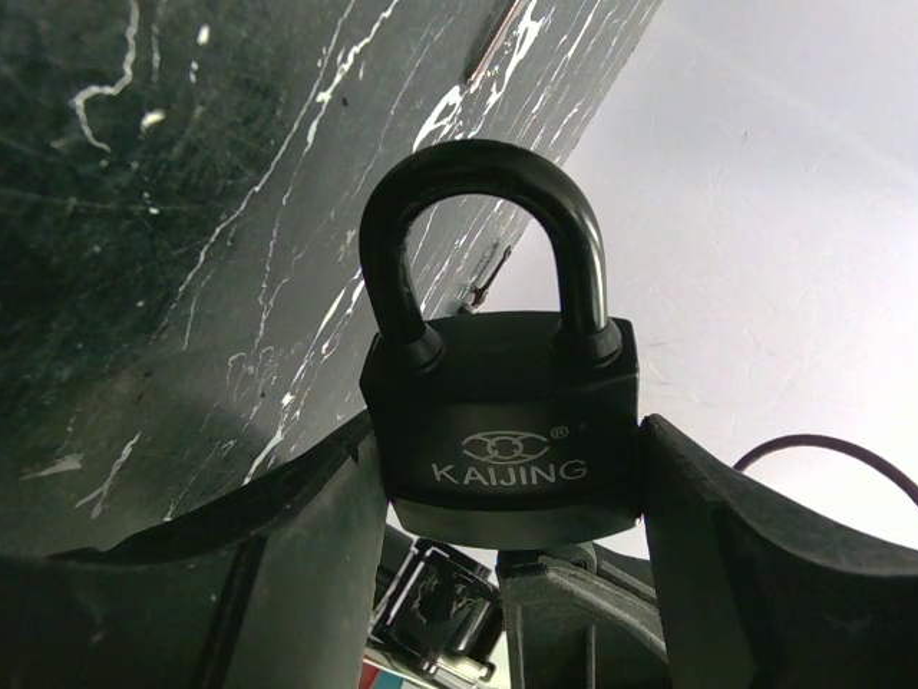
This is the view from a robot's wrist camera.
The breadth of the dark padlock is about 50 millimetres.
